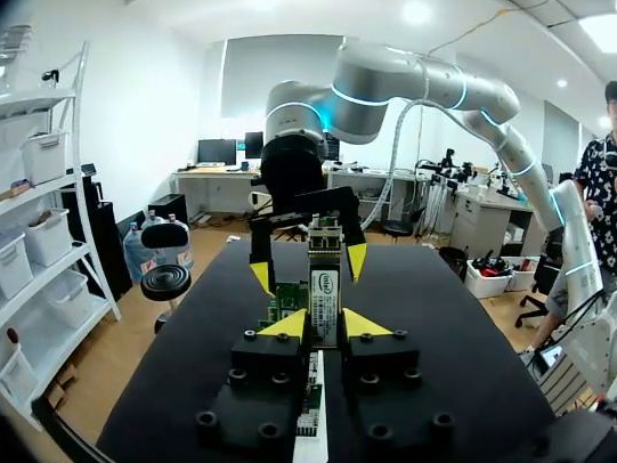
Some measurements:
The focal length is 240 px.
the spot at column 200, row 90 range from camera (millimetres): 2728
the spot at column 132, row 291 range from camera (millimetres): 1548
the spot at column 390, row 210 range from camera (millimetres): 2850
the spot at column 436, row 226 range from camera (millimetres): 2588
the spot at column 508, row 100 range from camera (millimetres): 337
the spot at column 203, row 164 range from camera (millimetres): 3007
